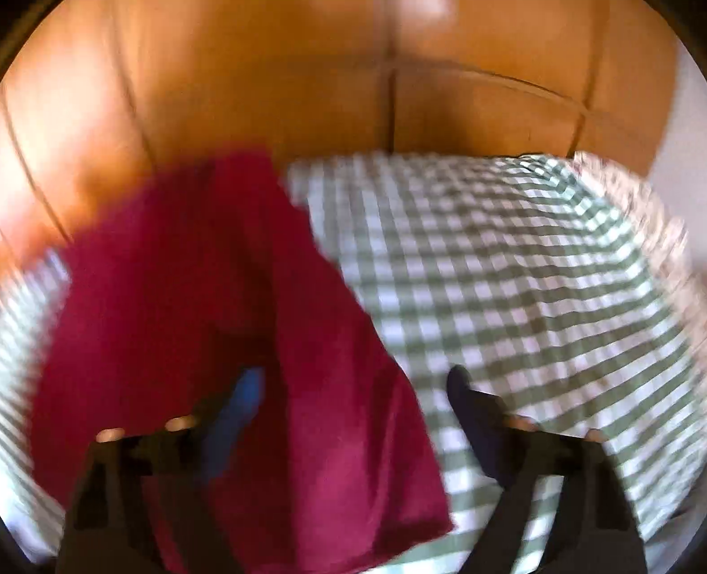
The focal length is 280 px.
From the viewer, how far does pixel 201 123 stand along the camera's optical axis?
0.950 feet

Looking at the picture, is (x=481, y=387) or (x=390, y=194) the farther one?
(x=390, y=194)

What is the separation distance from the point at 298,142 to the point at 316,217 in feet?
0.538

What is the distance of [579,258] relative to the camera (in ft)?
0.766

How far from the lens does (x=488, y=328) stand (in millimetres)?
197

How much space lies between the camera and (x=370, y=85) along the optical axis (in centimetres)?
28.5

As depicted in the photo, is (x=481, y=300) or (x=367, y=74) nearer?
(x=481, y=300)

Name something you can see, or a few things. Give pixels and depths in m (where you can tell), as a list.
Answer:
- checked cloth (509,275): 0.224 m
- red garment (244,311)
- floral fringe (639,208)

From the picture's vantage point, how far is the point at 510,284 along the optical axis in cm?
21.9

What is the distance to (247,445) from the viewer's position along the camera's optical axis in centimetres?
13.6

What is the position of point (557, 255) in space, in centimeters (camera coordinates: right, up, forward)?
(22.0, 3.5, 23.5)

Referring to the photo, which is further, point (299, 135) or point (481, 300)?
point (299, 135)

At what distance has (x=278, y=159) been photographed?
0.361m

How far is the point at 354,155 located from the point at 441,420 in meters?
0.342

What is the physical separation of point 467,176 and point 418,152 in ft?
0.351

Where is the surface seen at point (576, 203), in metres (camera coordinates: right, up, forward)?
(0.315, 0.121, 0.279)

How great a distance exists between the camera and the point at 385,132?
1.128 feet

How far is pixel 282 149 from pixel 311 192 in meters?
0.127
